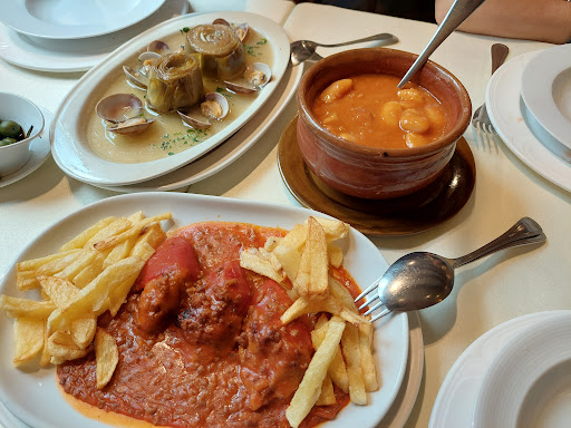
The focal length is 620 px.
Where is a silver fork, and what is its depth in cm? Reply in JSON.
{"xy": [482, 109], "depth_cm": 67.0}
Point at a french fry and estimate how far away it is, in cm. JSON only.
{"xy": [95, 293], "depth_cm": 49.0}
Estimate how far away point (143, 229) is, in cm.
54.0
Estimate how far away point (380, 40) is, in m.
0.770
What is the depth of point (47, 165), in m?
0.638
